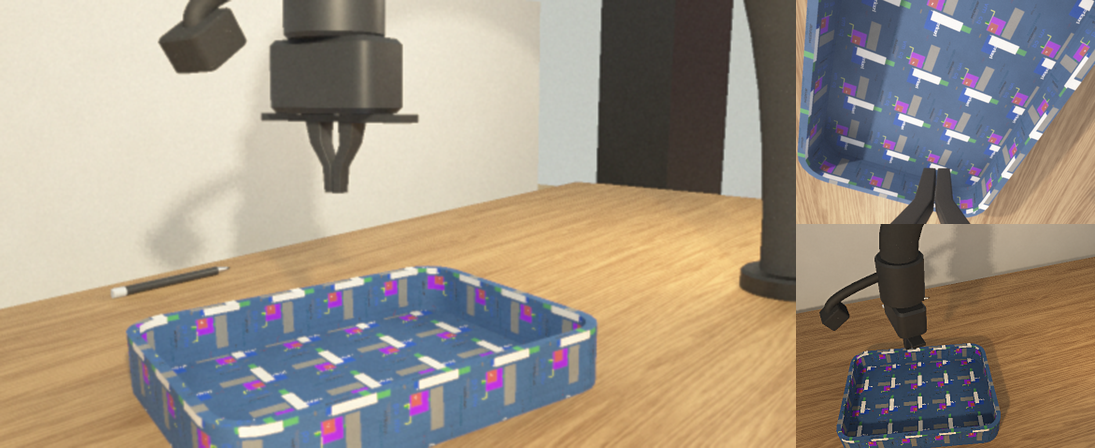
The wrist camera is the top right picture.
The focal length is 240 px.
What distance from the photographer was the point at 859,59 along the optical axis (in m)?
0.240

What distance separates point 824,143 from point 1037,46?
0.870ft

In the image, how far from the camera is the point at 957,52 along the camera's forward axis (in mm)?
232

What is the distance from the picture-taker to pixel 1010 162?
0.253 metres

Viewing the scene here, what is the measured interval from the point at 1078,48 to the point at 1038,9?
4.9 centimetres

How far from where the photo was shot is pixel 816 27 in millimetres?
186

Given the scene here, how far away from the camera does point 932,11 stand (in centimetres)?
21.3

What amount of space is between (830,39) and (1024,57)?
0.182 meters

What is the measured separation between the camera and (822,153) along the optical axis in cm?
28.5

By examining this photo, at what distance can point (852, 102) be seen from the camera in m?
0.266

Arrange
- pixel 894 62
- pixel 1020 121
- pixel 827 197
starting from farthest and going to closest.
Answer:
pixel 827 197 → pixel 1020 121 → pixel 894 62

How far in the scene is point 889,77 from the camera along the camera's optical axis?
0.249 m

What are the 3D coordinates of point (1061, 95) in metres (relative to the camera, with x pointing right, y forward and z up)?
(0.101, 0.205, 0.014)

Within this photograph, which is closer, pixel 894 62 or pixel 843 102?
pixel 894 62

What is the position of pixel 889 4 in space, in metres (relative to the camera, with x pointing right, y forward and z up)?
(-0.049, 0.212, 0.095)

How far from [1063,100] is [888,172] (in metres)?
0.222

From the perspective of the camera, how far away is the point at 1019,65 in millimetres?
235

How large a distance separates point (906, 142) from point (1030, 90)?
6.14 inches

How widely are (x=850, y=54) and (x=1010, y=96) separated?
0.170 metres

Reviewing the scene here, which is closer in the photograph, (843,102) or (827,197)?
(843,102)

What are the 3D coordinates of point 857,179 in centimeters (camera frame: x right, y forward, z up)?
(-10.4, 28.3, -8.0)

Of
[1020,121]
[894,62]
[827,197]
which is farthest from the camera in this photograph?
[827,197]
